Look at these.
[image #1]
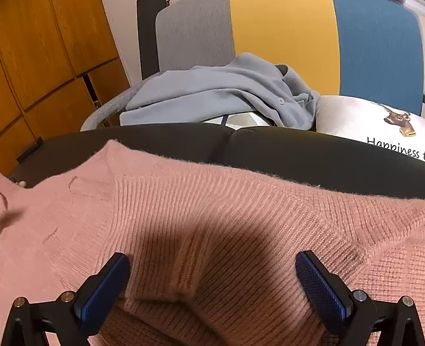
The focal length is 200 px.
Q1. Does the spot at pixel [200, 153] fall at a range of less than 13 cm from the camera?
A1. No

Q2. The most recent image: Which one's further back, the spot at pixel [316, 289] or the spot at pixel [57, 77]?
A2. The spot at pixel [57, 77]

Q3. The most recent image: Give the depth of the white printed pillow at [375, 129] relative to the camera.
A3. Around 36.7 cm

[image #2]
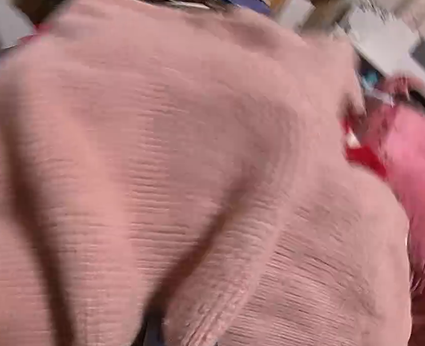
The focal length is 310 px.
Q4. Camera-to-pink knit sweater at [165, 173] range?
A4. Around 11.7 cm

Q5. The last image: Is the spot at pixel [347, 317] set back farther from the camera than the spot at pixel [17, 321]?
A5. Yes

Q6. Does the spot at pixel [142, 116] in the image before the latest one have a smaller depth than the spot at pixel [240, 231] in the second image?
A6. No

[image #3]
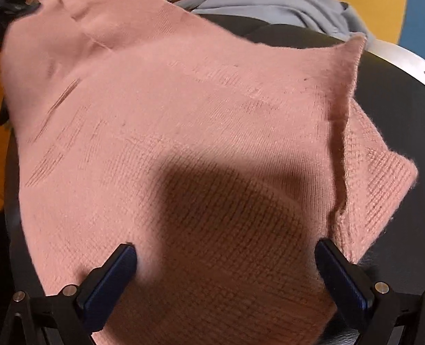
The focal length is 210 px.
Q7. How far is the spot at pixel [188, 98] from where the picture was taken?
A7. Around 16.8 cm

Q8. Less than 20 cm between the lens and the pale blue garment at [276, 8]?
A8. No

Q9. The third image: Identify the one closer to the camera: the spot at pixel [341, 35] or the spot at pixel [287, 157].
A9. The spot at pixel [287, 157]

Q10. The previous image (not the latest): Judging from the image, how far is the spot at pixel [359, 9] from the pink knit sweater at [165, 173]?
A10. Around 265.3 cm

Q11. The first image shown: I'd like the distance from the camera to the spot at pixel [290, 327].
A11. Around 7.1 cm

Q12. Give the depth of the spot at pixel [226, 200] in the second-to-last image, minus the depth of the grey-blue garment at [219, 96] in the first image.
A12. -42.6 cm

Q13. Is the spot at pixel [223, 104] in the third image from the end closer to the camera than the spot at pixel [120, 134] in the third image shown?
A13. No

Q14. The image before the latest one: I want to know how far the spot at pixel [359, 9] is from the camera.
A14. Around 203.7 cm

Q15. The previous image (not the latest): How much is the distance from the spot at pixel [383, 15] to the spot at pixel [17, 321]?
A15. Around 271.5 cm

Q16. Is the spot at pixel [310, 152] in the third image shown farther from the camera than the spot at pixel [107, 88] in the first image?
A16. No

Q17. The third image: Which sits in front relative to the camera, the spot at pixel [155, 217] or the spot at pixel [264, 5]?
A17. The spot at pixel [155, 217]

